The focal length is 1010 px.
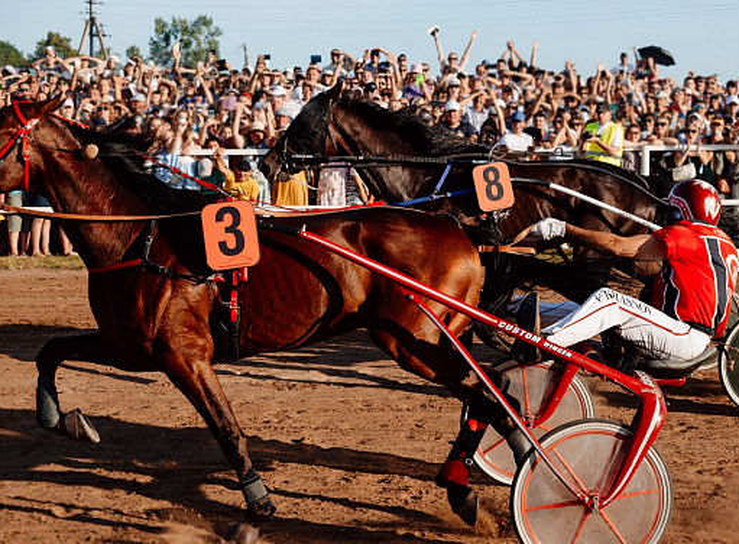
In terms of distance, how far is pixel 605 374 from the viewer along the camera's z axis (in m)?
4.32

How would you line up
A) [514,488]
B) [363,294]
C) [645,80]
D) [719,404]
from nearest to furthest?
[514,488], [363,294], [719,404], [645,80]

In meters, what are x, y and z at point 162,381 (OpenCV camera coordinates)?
(-1.53, 0.81, 7.57)

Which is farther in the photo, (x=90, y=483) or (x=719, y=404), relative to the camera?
(x=719, y=404)

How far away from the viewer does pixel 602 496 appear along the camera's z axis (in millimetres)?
4171

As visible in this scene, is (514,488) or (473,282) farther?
(473,282)

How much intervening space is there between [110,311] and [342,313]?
1.10 metres

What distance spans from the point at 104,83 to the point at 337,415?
872 centimetres

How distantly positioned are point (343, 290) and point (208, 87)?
37.1 ft

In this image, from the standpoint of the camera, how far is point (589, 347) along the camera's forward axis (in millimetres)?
5531

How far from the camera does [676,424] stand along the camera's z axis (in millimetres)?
6397

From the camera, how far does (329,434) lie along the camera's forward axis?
20.7 feet

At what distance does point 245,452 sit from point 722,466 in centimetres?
268

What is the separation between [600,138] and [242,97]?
4.91 metres

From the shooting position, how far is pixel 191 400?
478 cm

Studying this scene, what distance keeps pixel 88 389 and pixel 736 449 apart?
4.38m

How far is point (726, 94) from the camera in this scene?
17854 mm

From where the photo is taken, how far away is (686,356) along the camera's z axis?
4.78 metres

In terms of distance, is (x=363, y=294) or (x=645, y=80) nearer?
(x=363, y=294)

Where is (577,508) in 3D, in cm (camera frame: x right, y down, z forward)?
(86, 98, 420)

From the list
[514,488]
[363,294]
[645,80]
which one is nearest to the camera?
[514,488]

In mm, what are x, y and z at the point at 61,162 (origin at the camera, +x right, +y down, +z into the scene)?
(-1512, -537, 5018)

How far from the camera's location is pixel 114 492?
5305mm
